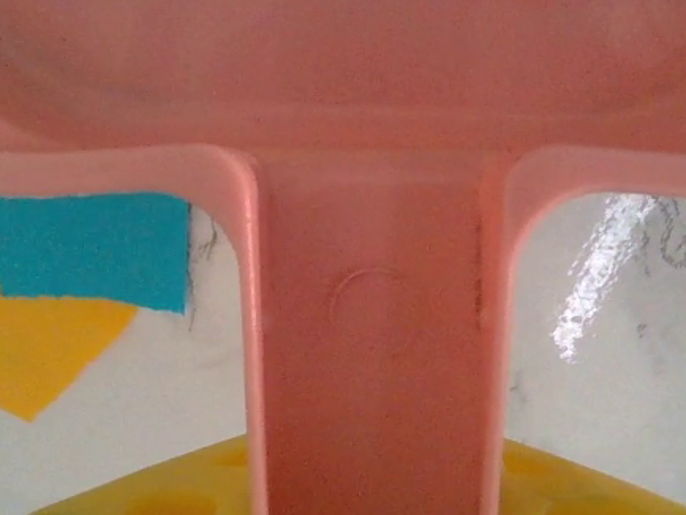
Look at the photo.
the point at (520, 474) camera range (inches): 3.1
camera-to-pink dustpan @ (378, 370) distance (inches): 2.4
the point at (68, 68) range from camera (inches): 3.7
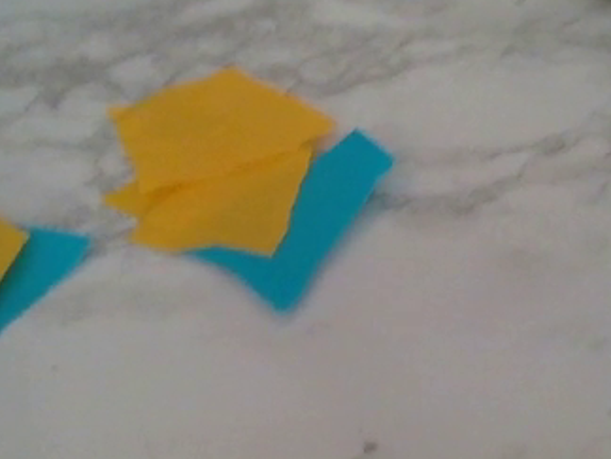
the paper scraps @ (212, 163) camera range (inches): 10.1
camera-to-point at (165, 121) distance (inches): 10.9
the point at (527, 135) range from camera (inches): 10.2
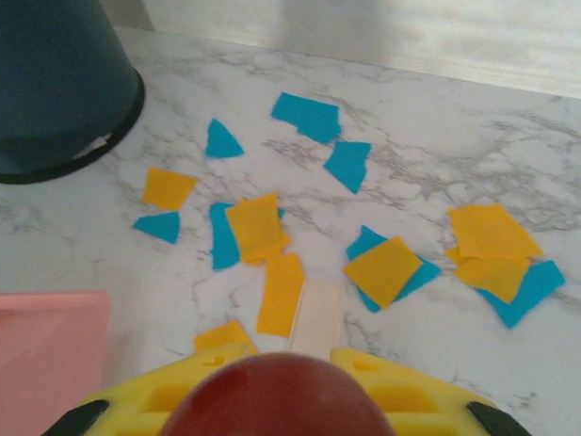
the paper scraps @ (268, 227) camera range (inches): 14.2
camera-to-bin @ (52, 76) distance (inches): 13.7
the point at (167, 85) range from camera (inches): 19.3
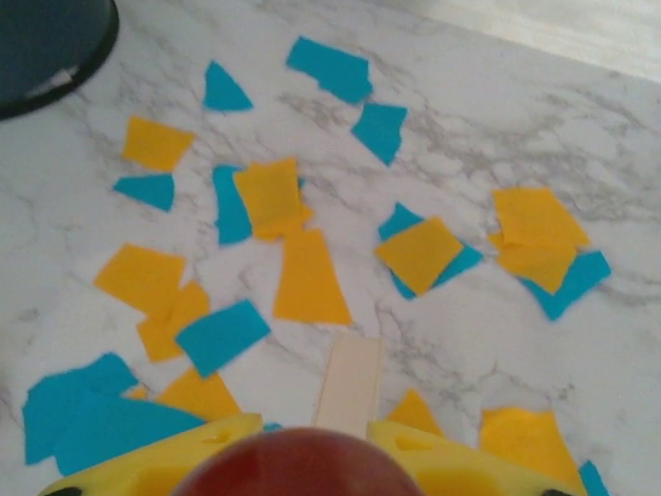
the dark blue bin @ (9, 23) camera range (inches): 13.7
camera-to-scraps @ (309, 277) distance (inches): 14.0
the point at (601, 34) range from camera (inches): 18.5
